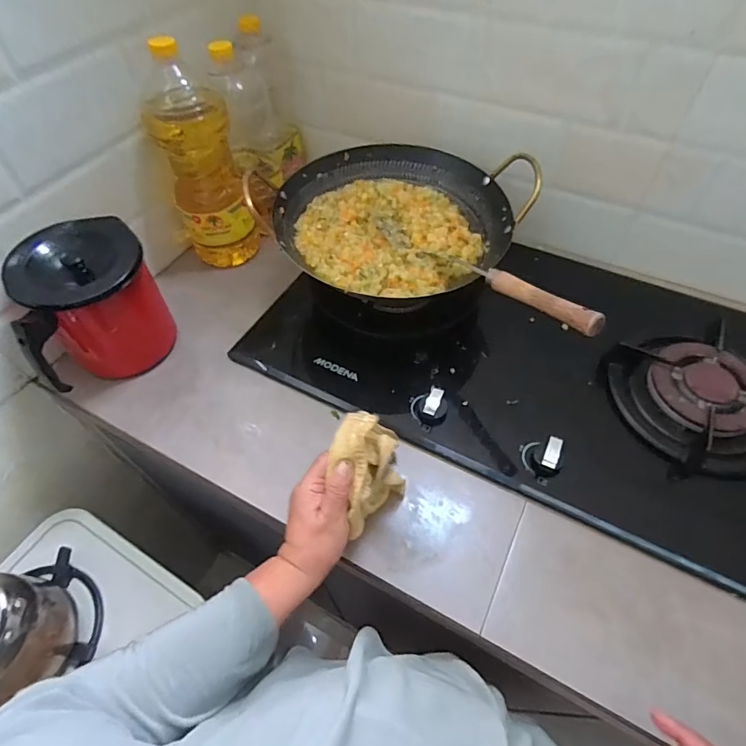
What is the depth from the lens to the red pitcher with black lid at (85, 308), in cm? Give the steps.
Edge pixels: (55, 223), (123, 379)
True size across the line of sight ~ 21.7 cm
Size in the image = sqrt((123 - 55)**2 + (379 - 223)**2) = 170 px
Focal length ~ 450 px
Distance = focal length * true size / size in the image = 450 * 21.7 / 170 = 57.4 cm
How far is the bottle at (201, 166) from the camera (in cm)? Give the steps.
Edge pixels: (154, 35), (241, 265)
True size across the line of sight ~ 35.3 cm
Size in the image = sqrt((241 - 154)**2 + (265 - 35)**2) = 246 px
Distance = focal length * true size / size in the image = 450 * 35.3 / 246 = 64.6 cm
